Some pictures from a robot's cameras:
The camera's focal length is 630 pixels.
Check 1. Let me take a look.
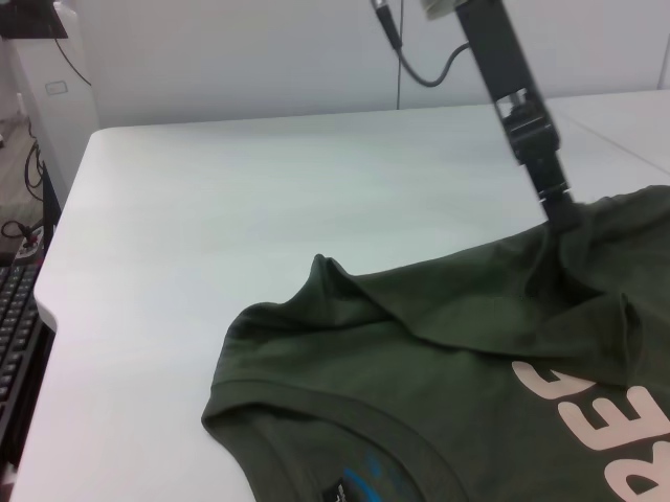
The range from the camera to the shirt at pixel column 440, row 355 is 388 millimeters.
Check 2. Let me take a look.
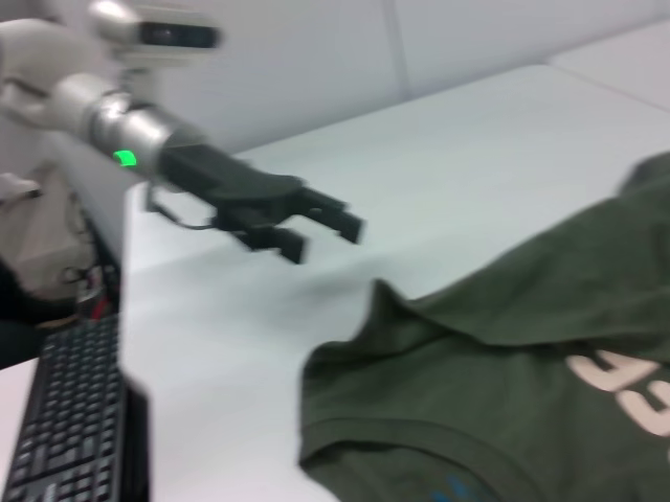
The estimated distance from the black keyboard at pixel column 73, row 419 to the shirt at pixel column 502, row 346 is 533 millimeters.
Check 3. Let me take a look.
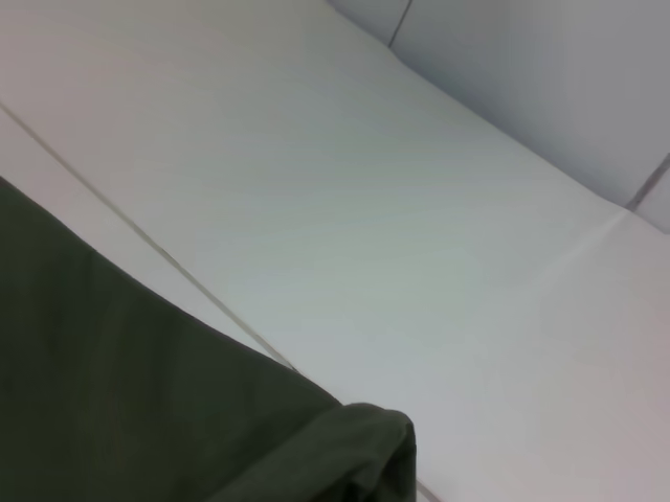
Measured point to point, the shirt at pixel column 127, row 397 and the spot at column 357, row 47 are 664 millimeters apart.
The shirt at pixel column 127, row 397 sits 292 millimeters from the camera.
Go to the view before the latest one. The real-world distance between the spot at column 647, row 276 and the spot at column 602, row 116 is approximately 323 millimeters.
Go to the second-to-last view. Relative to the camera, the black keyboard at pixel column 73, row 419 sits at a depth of 735 millimeters.
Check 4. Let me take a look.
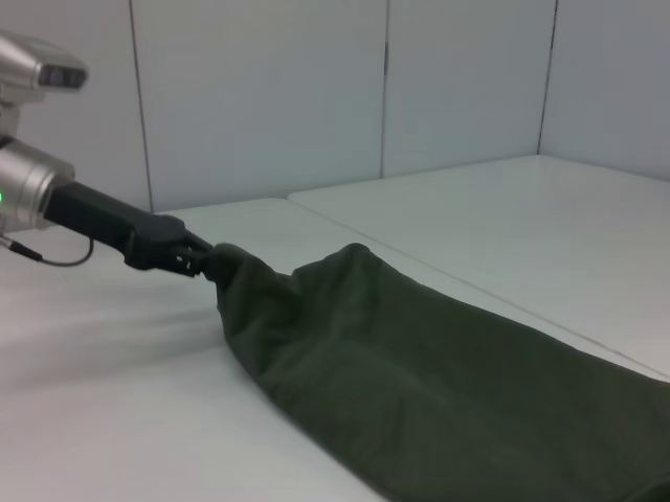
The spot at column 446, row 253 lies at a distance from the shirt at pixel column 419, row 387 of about 308 millimeters.
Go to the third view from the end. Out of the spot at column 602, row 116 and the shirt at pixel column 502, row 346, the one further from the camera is the spot at column 602, row 116.
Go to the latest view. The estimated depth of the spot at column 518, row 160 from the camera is 1235 millimeters.
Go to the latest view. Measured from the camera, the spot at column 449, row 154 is 1152 millimeters away.
